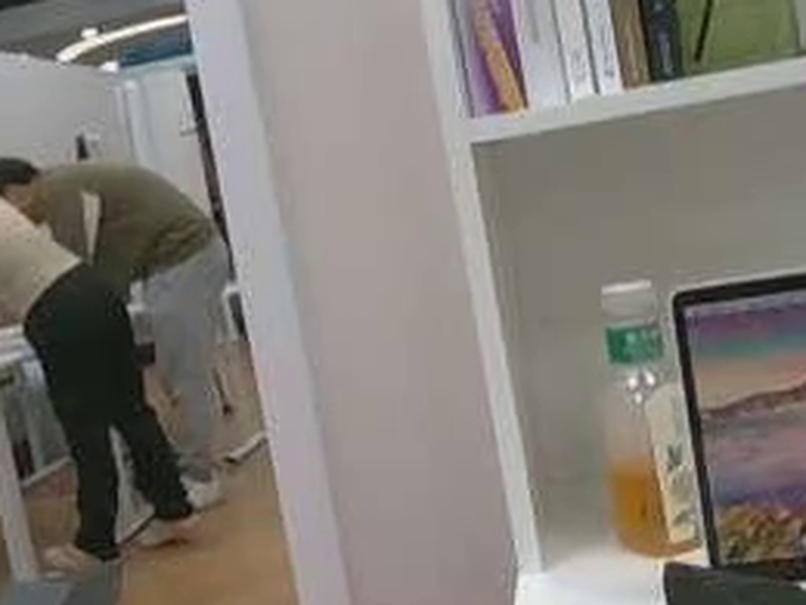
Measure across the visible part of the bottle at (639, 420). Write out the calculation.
True size ≈ 20.4 cm
Edge pixels: (623, 282), (656, 553)
Apparent size = sqrt((656 - 623)^2 + (553 - 282)^2) = 273 px
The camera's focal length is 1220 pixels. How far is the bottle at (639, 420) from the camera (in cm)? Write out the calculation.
Depth = focal length * true size / apparent size = 1220 * 20.4 / 273 = 91.2 cm
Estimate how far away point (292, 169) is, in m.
1.171
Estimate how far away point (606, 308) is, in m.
0.908
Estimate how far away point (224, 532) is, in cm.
386.3
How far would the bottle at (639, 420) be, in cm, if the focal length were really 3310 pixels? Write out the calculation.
Depth = focal length * true size / apparent size = 3310 * 20.4 / 273 = 247.3 cm
